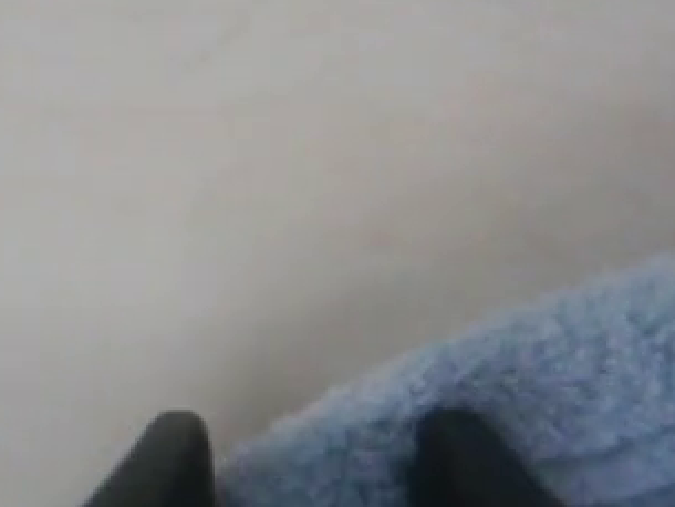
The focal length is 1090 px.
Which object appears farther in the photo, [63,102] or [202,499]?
[63,102]

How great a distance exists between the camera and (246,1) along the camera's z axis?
12.1 centimetres

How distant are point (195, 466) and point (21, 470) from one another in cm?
5.2

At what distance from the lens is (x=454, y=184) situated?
0.121m

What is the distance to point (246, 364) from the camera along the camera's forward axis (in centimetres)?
13.3

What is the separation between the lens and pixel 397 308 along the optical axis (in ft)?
0.416

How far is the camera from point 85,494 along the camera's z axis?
0.473ft

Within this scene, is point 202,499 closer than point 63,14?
Yes

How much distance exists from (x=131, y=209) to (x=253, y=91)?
0.022 metres

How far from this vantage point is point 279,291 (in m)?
0.130

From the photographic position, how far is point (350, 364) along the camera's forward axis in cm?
13.0

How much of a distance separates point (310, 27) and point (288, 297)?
3.2 cm

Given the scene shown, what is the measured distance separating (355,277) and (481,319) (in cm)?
1.5

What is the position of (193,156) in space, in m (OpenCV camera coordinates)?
(-0.017, -0.011, 0.128)

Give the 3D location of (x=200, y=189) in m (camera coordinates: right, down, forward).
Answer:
(-0.016, -0.008, 0.129)

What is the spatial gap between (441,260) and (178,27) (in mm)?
40

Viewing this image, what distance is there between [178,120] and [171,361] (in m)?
0.030

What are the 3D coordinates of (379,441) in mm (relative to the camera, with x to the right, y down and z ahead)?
(5, 22, 128)

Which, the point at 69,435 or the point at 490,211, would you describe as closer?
the point at 490,211

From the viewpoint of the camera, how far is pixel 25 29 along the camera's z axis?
0.128 metres

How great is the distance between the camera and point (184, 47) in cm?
12.4
